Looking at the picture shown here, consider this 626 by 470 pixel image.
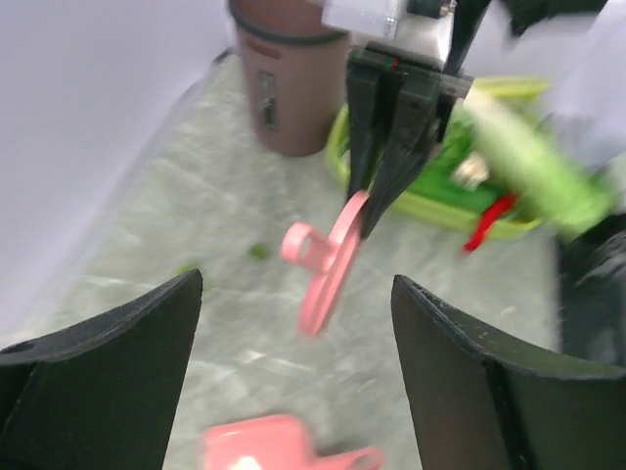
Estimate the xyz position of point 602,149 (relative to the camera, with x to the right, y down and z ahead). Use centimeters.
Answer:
(58.3, -17.7, 76.0)

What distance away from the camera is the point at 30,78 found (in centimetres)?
44.5

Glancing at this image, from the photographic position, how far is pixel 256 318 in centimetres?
55.1

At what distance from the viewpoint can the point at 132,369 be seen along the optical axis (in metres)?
0.092

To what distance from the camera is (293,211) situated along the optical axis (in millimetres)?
648

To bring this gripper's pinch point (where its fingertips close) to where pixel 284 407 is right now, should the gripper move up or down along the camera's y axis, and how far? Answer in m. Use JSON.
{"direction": "down", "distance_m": 0.202}

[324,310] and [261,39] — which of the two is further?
[261,39]

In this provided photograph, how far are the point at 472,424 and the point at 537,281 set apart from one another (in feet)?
2.049

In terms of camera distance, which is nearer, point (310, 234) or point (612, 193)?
point (310, 234)

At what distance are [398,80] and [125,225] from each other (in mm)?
527

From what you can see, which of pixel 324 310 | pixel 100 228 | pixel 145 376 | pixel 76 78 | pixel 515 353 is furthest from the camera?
pixel 100 228

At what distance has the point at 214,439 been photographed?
18.43 inches

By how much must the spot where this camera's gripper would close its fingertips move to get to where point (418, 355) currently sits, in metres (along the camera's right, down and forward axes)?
(0.036, 0.016, -0.040)

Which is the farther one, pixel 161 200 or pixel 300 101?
pixel 161 200

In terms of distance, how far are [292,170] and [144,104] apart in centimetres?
28.1

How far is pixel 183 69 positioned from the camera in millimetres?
736

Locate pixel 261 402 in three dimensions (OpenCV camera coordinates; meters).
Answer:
(-0.065, 0.214, 0.495)

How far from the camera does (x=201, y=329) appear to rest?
538 mm

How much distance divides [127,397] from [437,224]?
0.598 metres

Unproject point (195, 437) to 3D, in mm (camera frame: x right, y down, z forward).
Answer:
(-144, 247, 470)

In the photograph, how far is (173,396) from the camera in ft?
0.394

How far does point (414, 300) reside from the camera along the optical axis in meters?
0.115

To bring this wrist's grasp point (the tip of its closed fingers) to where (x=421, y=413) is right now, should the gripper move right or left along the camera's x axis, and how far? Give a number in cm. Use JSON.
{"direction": "right", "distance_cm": 3.6}

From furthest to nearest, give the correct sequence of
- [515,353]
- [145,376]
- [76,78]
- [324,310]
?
[76,78]
[324,310]
[145,376]
[515,353]

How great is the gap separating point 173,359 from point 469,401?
86 millimetres

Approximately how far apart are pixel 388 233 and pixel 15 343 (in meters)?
0.566

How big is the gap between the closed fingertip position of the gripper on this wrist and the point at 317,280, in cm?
10.8
